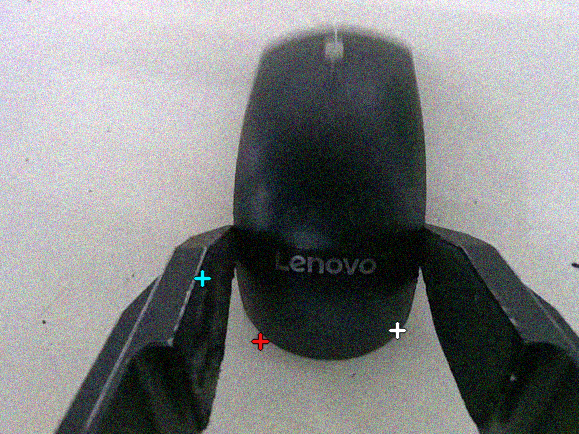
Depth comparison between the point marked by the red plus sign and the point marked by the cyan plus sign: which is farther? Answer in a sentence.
That's the point marked by the red plus sign.

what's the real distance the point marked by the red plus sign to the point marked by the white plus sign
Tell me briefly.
Just about 3.8 cm.

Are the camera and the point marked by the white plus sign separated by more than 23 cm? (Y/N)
N

